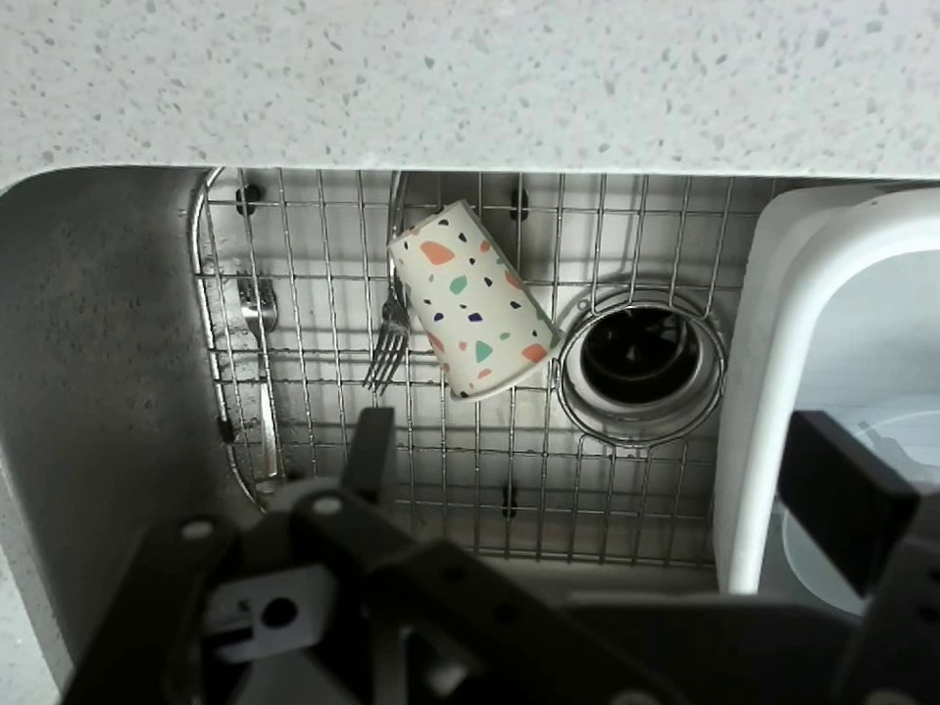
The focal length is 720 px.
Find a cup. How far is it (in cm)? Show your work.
Location: (474, 304)
Opposite edges: (417, 222), (518, 382)
Apparent size = sqrt((518 - 417)^2 + (382 - 222)^2) = 189 px
Physical size: about 11.5 cm
Distance from the camera = focal length * physical size / apparent size = 720 * 11.5 / 189 = 43.8 cm
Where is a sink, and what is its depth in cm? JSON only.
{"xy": [98, 324], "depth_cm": 44.2}
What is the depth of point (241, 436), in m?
0.603
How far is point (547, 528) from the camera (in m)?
0.620
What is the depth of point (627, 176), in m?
0.471
